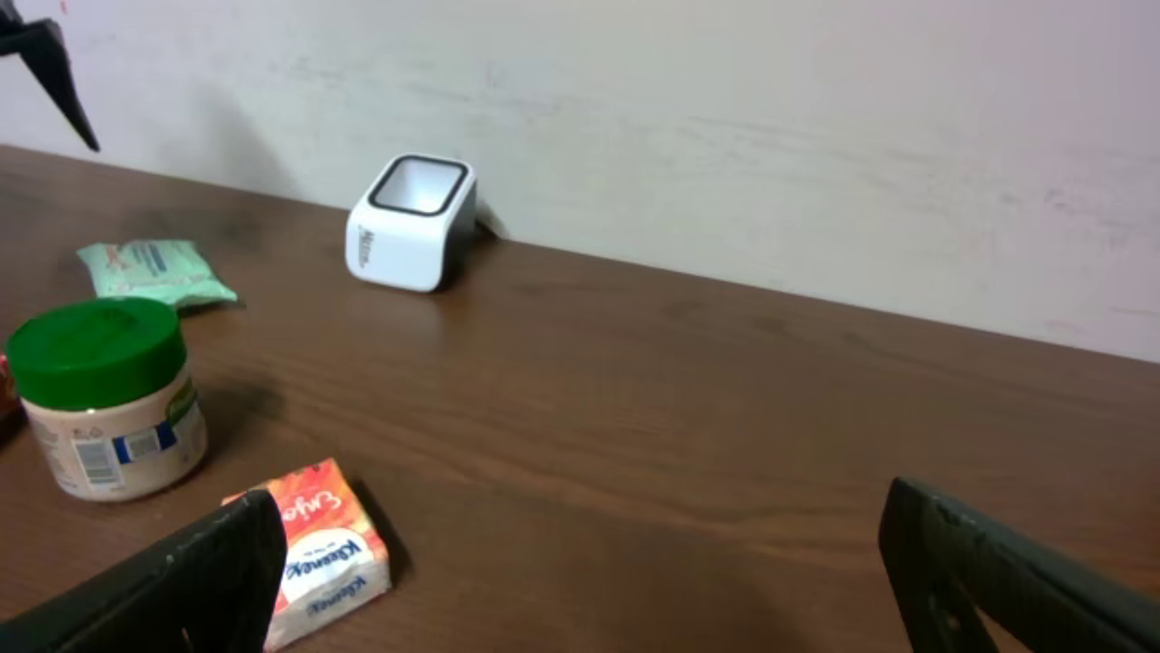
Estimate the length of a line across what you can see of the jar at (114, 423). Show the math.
Actual span ≈ 9.6 cm
Edges: (83, 303), (134, 496)
Span in pixels = √((134 - 83)² + (496 - 303)²) = 200 px
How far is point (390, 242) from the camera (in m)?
0.493
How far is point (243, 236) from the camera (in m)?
0.567
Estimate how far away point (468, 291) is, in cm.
52.2
